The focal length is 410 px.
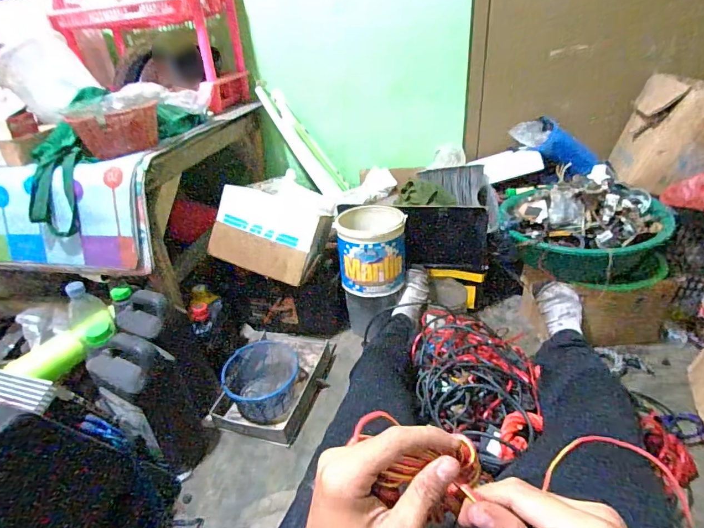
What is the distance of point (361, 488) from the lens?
0.243 meters

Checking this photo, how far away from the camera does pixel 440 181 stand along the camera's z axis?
1.225 m

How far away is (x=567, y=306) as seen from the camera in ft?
3.246

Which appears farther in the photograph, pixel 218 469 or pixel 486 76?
pixel 486 76

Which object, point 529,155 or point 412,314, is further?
point 529,155

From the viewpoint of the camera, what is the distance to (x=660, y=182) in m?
1.126

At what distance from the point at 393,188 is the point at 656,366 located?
875 millimetres

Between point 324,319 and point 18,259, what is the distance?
0.803 meters

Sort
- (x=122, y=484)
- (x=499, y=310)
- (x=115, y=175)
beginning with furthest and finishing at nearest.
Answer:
(x=499, y=310) → (x=115, y=175) → (x=122, y=484)

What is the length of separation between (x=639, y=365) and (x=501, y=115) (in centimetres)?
84.2

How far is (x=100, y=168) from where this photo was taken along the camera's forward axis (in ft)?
2.705

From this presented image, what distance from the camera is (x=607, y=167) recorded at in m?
1.265

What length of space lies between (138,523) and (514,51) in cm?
156.9

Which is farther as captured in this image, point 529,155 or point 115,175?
point 529,155

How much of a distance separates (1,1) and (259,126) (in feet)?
2.419

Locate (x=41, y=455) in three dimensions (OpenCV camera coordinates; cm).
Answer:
(-48.6, 30.1, 60.7)

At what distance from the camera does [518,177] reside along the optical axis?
4.073ft

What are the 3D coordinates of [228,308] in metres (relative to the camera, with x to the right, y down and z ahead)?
(-0.346, 0.124, 1.116)

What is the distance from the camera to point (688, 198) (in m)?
0.977

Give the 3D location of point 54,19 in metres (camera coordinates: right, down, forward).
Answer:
(-0.787, -0.647, 1.030)

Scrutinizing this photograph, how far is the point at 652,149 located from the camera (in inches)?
43.69

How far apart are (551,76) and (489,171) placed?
37.4 cm

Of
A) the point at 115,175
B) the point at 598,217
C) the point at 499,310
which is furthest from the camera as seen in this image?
the point at 499,310
